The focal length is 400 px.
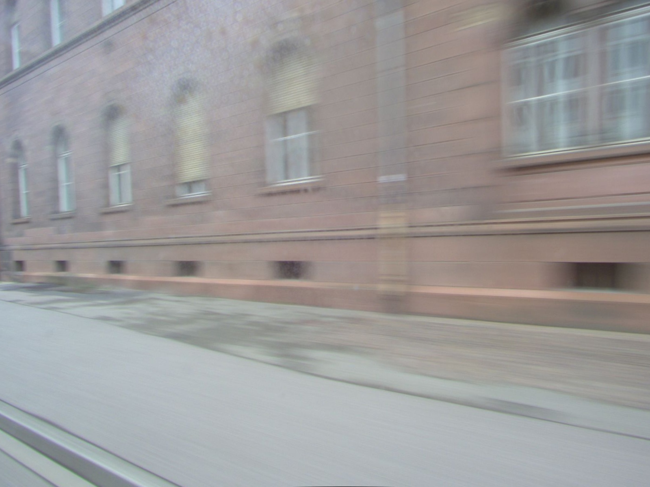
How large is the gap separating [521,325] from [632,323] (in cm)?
128

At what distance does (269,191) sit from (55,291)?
23.4 ft

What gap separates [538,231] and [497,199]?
80 centimetres

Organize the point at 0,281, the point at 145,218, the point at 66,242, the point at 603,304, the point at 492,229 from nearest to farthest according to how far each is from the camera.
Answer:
the point at 603,304
the point at 492,229
the point at 145,218
the point at 66,242
the point at 0,281

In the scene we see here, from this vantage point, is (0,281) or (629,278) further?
(0,281)

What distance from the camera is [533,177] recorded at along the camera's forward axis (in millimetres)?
5762

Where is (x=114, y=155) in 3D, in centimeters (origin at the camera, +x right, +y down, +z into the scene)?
(-617, -250, 1207)

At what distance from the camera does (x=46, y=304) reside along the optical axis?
8668 millimetres

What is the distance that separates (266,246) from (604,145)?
5968 millimetres

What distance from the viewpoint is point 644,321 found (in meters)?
4.69

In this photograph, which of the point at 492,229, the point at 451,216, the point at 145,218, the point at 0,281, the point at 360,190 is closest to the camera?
the point at 492,229

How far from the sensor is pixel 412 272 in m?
6.46

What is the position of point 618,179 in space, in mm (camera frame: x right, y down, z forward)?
(3932, -821, 5187)

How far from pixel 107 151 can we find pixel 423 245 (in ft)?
33.4

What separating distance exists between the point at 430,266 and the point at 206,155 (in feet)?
19.5

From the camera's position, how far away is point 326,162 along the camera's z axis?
7.54m

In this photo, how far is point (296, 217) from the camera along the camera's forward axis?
26.1 feet

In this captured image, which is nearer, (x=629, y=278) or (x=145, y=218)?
(x=629, y=278)

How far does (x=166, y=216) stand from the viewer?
10.3 m

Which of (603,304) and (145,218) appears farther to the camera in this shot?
(145,218)

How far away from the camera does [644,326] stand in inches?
185

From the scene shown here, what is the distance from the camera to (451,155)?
618 centimetres

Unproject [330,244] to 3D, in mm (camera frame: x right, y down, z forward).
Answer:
(118, 24, 7360)
